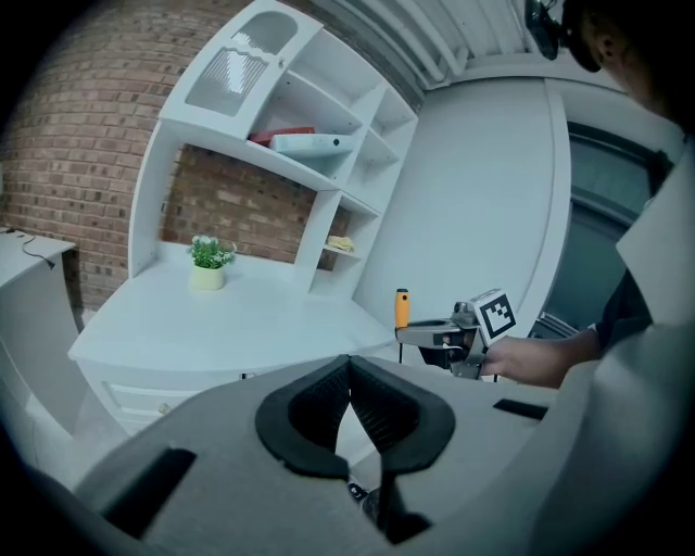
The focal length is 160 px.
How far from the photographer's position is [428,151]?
974mm

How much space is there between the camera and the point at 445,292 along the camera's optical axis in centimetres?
83.9

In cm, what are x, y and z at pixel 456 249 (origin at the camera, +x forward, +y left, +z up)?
(81.8, -61.2, 14.5)

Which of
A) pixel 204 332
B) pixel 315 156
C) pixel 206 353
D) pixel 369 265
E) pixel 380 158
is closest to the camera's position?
pixel 206 353

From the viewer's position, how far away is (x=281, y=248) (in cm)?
90.0

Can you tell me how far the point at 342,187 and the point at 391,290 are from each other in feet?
2.442

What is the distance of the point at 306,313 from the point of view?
0.622 meters

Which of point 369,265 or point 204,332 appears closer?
point 204,332

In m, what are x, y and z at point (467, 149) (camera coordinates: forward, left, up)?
(0.760, -0.773, 0.814)

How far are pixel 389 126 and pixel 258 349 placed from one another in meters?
1.342

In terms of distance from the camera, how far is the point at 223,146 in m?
0.421

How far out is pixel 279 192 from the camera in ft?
2.537

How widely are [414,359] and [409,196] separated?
3.660 feet

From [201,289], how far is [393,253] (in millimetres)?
1097

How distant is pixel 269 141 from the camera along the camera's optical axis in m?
0.448

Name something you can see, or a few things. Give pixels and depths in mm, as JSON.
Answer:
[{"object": "screwdriver", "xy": [402, 306], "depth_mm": 268}]

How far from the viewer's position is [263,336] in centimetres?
41.5

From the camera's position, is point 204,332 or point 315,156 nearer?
point 204,332
